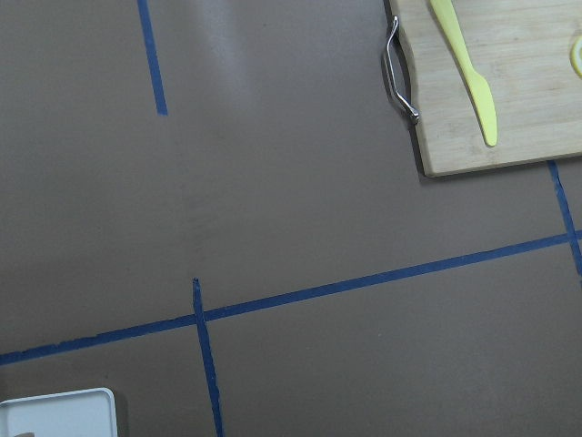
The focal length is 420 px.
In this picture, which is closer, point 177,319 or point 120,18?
point 177,319

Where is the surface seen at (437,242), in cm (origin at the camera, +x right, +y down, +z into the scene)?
(15.1, 2.2, 43.7)

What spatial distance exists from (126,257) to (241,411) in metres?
0.18

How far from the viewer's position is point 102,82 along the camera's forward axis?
0.43 metres

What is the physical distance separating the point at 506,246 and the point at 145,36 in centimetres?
43.3

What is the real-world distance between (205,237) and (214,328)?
8.9 centimetres

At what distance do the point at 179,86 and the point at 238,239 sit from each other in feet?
0.55

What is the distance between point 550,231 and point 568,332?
0.11 metres

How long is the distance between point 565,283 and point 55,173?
0.53 m

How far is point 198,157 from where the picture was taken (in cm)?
42.6

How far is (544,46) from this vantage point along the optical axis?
0.45 metres

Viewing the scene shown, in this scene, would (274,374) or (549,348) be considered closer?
(274,374)

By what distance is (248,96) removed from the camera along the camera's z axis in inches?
17.20

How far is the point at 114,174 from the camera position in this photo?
417 millimetres

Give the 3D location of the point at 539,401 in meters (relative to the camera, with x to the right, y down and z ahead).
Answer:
(0.253, 0.183, 0.428)

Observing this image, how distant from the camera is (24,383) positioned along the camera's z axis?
1.275ft

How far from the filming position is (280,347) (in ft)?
1.35

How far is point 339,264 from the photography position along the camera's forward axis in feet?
1.40

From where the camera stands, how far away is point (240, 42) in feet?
1.45

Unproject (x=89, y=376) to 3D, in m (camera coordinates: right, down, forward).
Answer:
(-0.189, 0.145, 0.394)
